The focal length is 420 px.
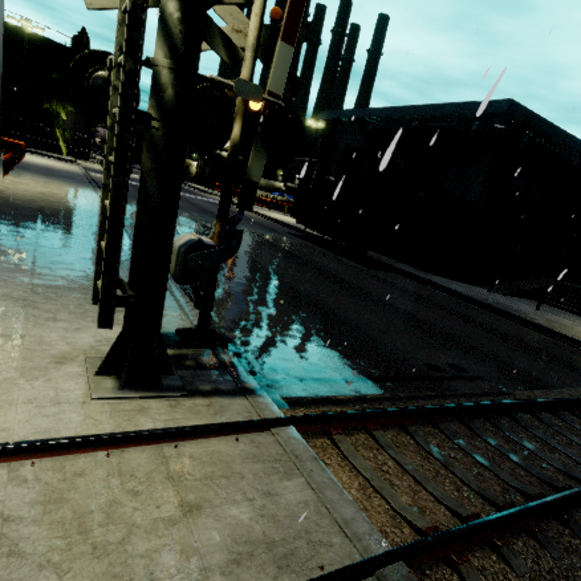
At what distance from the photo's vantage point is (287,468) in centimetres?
428

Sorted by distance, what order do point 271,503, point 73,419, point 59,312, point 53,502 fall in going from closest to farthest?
point 53,502
point 271,503
point 73,419
point 59,312

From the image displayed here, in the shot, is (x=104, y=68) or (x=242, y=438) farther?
(x=104, y=68)

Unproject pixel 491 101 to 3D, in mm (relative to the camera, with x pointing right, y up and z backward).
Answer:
(12037, 11039, -25715)

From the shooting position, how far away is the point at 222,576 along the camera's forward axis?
9.53ft

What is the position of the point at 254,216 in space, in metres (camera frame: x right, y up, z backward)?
(-3.19, 6.56, -40.79)

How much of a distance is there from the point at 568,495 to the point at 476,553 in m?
1.78

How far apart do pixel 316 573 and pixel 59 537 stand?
1.90 m

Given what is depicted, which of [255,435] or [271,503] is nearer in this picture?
[271,503]

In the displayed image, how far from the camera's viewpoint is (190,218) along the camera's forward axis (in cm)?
2701

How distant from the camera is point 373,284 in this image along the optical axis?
19.1 metres

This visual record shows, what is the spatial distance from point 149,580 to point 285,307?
359 inches

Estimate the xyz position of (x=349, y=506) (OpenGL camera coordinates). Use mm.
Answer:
(577, -2091, -3862)

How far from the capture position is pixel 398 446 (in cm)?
549

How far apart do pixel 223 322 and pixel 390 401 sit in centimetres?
402

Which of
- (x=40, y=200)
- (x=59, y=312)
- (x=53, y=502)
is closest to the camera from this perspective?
(x=53, y=502)

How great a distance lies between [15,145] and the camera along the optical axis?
1480 inches

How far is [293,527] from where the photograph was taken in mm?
3496

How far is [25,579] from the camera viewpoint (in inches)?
104

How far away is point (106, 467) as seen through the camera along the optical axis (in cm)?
379

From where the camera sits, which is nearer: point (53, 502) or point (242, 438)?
point (53, 502)

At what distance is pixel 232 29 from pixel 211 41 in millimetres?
1127

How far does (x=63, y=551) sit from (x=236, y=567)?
121 cm
